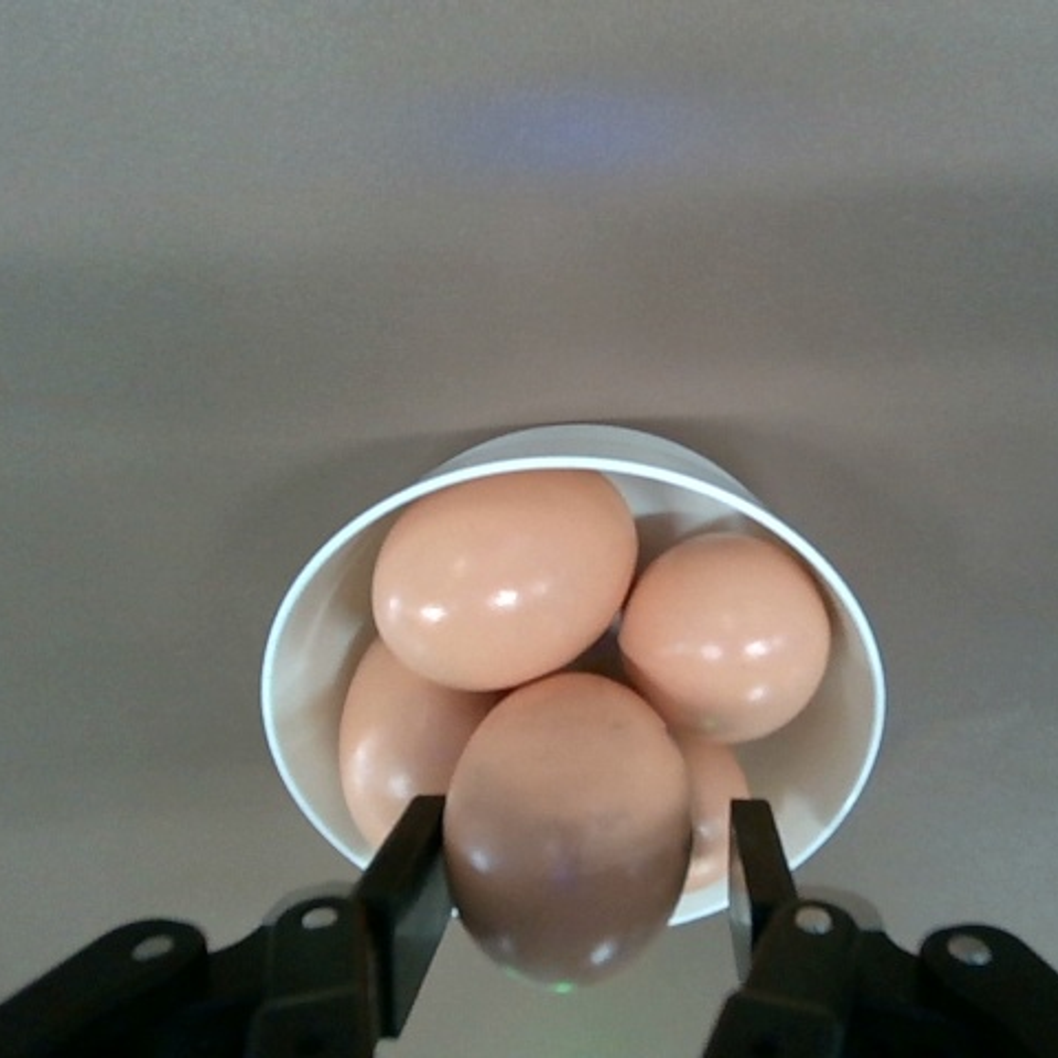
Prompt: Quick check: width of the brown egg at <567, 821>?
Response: ~4.0 cm.

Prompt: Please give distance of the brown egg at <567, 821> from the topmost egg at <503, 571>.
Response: ~4.3 cm.

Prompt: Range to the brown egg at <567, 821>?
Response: ~13.2 cm.

